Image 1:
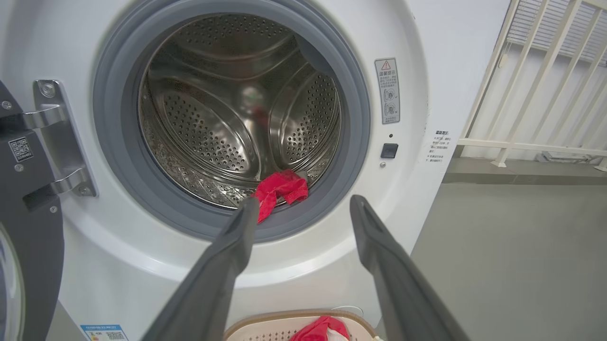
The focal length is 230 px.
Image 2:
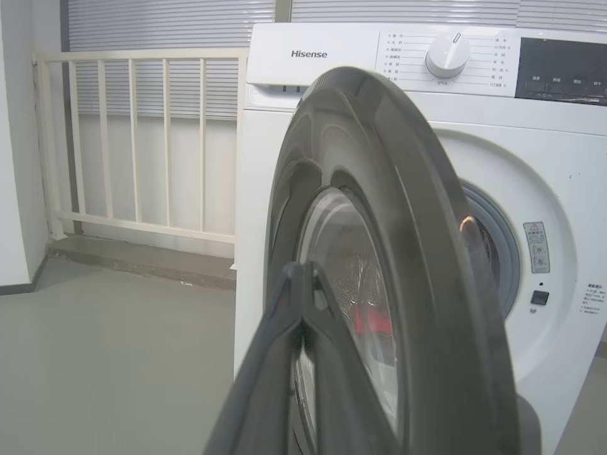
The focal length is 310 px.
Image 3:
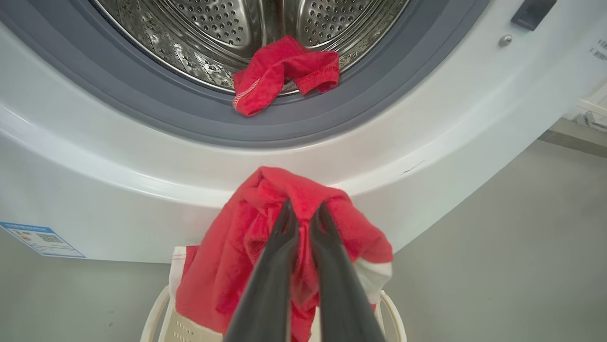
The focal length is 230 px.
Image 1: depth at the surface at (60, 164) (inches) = 10
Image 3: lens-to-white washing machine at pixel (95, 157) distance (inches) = 8
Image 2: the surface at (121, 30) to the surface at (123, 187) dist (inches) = 29
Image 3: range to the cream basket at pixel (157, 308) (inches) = 9
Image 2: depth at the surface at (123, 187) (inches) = 62
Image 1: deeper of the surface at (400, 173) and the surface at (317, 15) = surface at (400, 173)
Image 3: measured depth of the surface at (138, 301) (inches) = 14
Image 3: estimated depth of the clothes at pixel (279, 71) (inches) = 9
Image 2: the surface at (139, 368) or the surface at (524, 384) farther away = surface at (139, 368)
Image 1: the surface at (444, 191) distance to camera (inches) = 46
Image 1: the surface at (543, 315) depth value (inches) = 23
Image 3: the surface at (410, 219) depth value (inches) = 13
